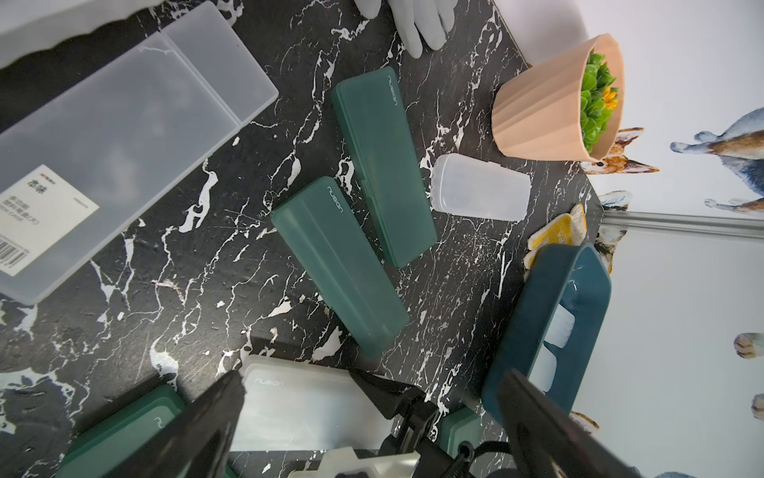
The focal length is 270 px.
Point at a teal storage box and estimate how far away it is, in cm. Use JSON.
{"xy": [367, 100], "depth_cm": 26.2}
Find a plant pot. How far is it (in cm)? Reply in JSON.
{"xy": [537, 103], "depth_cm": 33.4}
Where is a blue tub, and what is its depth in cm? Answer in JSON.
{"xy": [561, 281], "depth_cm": 45.1}
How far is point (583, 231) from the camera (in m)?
0.61
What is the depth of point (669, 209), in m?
0.65
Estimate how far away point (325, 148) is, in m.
0.27
